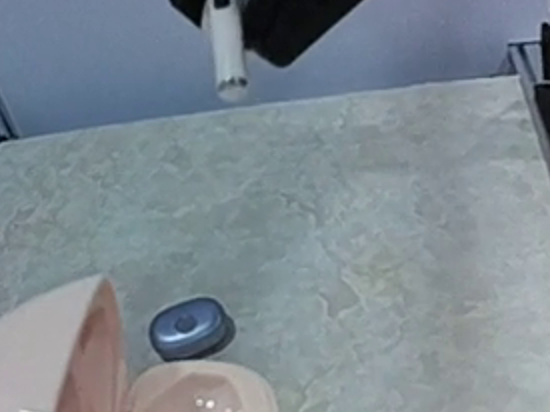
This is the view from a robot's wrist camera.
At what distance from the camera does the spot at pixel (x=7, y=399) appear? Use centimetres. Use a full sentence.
The distance from the camera to the spot at pixel (x=7, y=399) is 6.4 cm.
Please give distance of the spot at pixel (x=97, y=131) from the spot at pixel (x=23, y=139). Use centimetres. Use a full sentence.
Going straight from the spot at pixel (x=97, y=131) to the spot at pixel (x=23, y=139) covers 19.2 cm.
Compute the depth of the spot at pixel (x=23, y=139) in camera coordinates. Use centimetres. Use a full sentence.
Seen from the camera, the spot at pixel (x=23, y=139) lies at a depth of 99.0 cm.
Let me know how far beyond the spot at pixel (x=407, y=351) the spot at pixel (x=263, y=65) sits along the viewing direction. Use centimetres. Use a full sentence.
The difference in camera distance, the spot at pixel (x=263, y=65) minus the spot at pixel (x=407, y=351), is 37.8 cm.
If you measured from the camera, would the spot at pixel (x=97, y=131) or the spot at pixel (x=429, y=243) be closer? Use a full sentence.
When the spot at pixel (x=97, y=131) and the spot at pixel (x=429, y=243) are compared by distance to the camera, the closer is the spot at pixel (x=429, y=243).
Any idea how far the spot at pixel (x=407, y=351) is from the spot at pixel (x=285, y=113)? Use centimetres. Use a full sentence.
The distance of the spot at pixel (x=407, y=351) from the spot at pixel (x=285, y=113) is about 38.6 cm.
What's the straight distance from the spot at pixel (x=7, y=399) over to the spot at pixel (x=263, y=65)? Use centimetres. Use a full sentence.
A straight line from the spot at pixel (x=7, y=399) to the spot at pixel (x=263, y=65) would be 82.3 cm long.
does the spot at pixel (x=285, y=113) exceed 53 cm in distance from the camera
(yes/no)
Yes.
